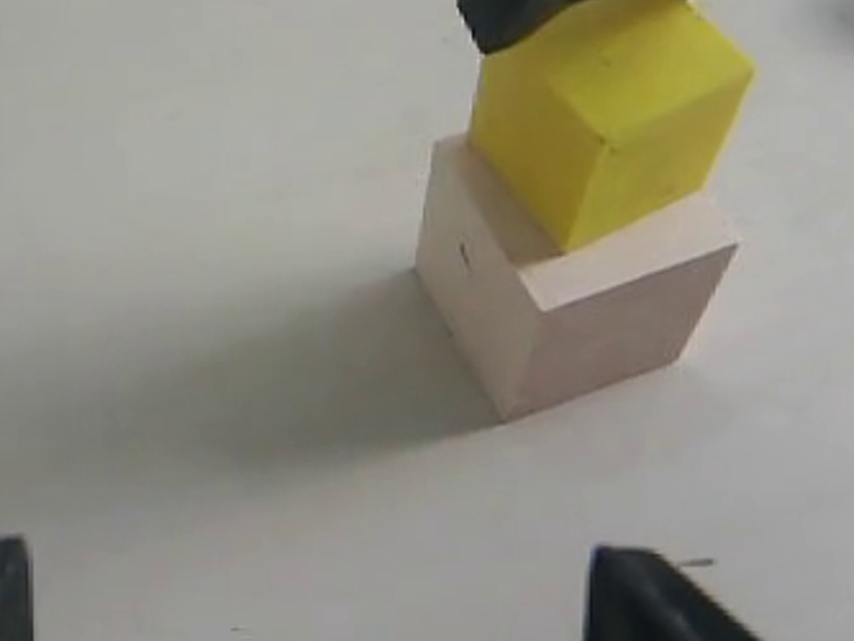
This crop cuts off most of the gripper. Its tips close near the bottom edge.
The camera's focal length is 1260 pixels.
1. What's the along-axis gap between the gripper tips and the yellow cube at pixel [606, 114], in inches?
10.9 inches.
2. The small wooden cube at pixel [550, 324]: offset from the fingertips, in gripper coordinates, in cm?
8.0 centimeters to the right, 8.4 centimeters down, 29.2 centimeters forward.
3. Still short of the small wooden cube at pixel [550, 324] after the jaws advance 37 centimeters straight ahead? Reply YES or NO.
NO.
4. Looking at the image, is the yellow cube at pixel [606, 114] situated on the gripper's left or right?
Right.
